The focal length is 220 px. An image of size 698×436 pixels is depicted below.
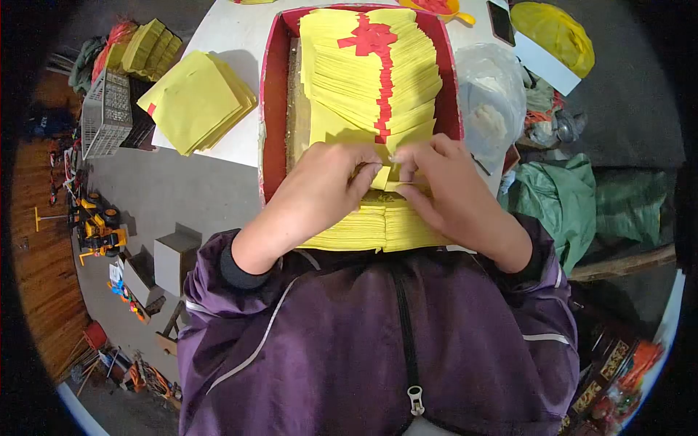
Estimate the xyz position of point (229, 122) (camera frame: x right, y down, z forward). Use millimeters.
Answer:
(-222, -170, 332)

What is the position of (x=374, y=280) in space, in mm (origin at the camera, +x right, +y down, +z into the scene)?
(24, 71, 241)

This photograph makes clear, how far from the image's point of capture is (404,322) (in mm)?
183

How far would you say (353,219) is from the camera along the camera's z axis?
263mm

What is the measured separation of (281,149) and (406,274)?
271 mm

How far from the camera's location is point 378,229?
267 millimetres

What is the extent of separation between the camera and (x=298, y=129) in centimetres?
36.6

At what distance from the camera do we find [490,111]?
13.69 inches

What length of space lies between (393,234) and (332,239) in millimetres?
75

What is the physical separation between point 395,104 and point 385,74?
0.04 metres

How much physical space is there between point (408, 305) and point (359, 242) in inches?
3.92

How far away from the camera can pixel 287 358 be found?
0.517 ft

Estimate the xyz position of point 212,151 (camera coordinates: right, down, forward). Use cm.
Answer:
(-27.6, -12.9, 36.4)

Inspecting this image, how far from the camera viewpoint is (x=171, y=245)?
0.79 metres

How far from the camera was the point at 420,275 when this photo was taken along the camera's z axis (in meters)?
0.25

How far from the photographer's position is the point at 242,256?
19.3cm
